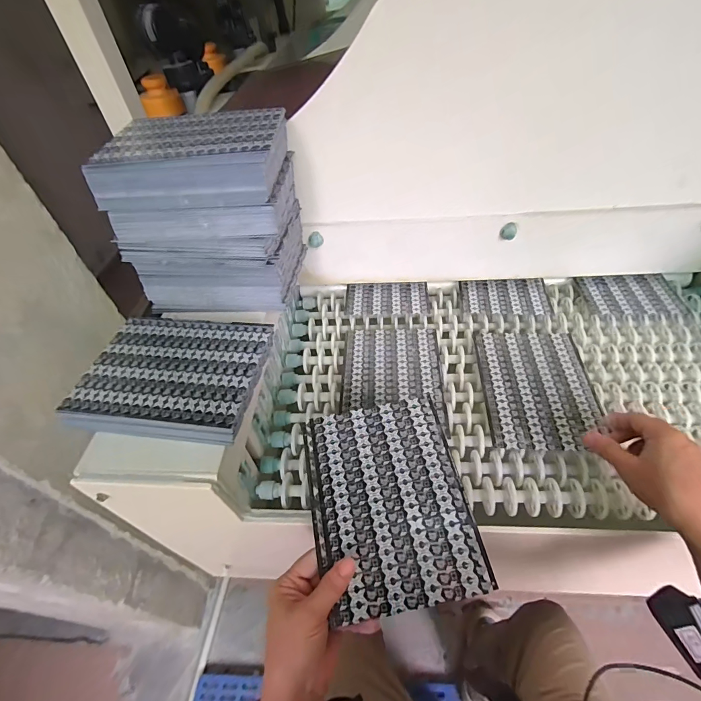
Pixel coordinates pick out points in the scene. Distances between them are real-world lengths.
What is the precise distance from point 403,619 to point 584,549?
0.721 m

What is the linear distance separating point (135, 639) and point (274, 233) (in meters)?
1.337

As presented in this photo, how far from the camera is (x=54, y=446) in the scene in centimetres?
62.0

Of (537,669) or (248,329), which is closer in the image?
(248,329)

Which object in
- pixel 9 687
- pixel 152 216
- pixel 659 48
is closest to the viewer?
pixel 152 216

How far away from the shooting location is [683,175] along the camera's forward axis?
56.2cm

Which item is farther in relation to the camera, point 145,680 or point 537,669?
point 145,680

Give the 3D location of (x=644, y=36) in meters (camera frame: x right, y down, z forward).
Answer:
(0.385, -0.411, 0.492)

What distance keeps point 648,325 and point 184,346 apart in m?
0.674

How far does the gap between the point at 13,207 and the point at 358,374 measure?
22.71 inches

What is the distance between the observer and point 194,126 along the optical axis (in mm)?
450

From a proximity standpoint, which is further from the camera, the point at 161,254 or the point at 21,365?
the point at 21,365

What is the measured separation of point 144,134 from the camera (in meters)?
0.440

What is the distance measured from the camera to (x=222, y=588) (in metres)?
1.199

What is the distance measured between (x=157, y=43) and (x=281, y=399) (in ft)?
2.206

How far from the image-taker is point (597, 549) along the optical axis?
0.588 meters

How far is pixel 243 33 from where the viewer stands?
1008mm

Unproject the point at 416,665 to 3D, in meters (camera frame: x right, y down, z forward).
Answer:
(0.181, 0.859, 1.024)

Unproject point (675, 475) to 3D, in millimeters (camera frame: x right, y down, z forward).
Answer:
(284, 109, 329)

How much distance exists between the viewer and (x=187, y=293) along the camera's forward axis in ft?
1.710

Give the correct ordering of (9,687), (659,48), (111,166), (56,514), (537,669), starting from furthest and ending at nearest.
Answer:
(9,687)
(56,514)
(537,669)
(659,48)
(111,166)

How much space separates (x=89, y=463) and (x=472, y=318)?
0.552 meters

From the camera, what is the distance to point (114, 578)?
77.8 centimetres
